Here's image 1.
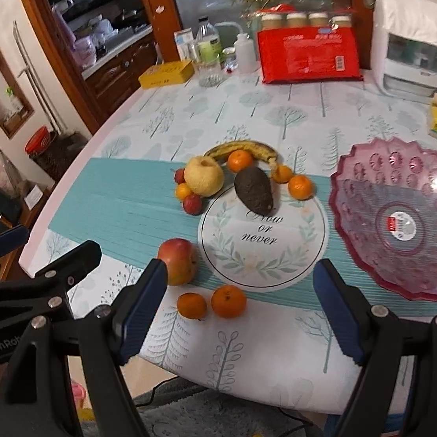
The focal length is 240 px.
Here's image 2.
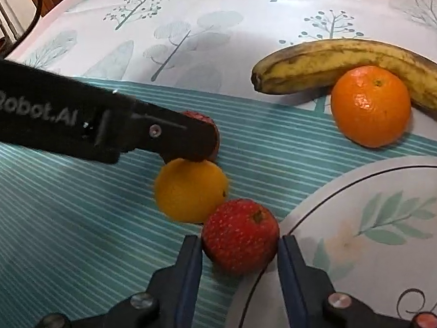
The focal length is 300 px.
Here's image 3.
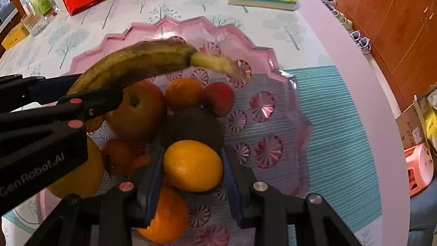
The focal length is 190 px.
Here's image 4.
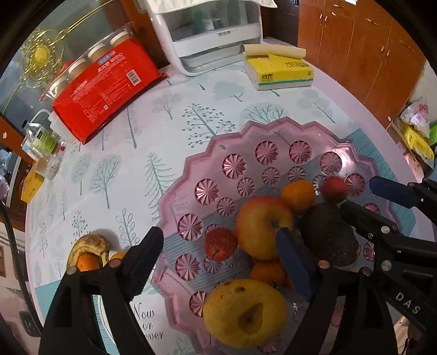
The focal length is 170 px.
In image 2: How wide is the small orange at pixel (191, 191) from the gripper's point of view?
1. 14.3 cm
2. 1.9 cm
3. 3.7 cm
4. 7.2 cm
3
